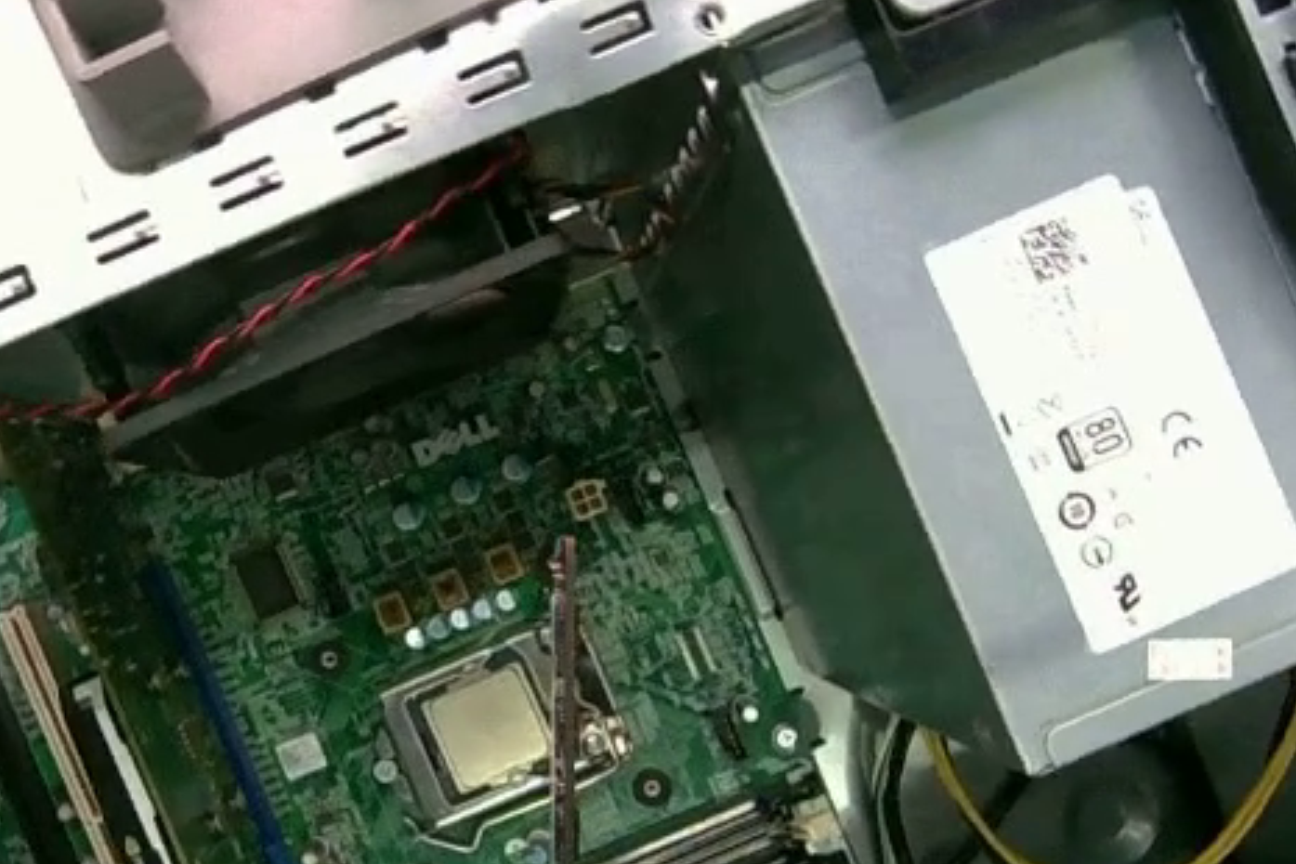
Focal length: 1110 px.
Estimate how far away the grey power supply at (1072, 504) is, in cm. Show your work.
Physical size ~ 11.7 cm
Opposite edges: (908, 114), (1162, 718)
Size in the image = sqrt((1162 - 908)**2 + (718 - 114)**2) = 655 px
Depth = focal length * physical size / size in the image = 1110 * 11.7 / 655 = 19.8 cm
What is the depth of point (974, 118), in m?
0.20
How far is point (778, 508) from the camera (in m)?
0.30
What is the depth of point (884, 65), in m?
0.19
